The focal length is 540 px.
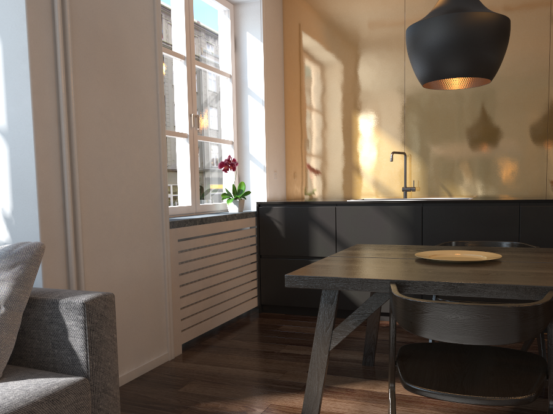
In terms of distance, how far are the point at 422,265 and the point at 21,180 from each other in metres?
1.69

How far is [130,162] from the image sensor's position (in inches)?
113

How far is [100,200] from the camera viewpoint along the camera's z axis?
2.65m

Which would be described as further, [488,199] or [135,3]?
[488,199]

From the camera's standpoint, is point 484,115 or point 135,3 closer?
point 135,3

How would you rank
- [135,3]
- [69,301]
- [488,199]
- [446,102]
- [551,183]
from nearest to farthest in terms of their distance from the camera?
[69,301]
[135,3]
[488,199]
[551,183]
[446,102]

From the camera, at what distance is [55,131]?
94.3 inches

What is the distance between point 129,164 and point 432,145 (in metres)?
2.58

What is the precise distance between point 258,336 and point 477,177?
216cm

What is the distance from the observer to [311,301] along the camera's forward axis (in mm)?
4127

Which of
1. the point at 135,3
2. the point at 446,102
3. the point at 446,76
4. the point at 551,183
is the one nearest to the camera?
the point at 446,76

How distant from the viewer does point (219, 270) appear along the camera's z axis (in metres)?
3.74

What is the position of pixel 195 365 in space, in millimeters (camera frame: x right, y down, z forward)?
(-458, 899, 3055)

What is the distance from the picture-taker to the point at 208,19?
64.8ft

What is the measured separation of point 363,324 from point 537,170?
1.80 metres

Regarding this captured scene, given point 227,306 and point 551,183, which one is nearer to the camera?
point 227,306

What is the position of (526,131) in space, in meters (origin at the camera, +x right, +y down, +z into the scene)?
(1.91, -0.58, 4.16)

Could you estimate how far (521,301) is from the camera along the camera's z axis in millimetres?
2639

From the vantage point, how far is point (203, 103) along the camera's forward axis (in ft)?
170

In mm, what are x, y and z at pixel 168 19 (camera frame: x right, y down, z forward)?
(-9514, -16542, 49479)

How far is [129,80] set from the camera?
2876mm

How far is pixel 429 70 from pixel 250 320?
247 cm

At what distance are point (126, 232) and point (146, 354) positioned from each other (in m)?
0.69
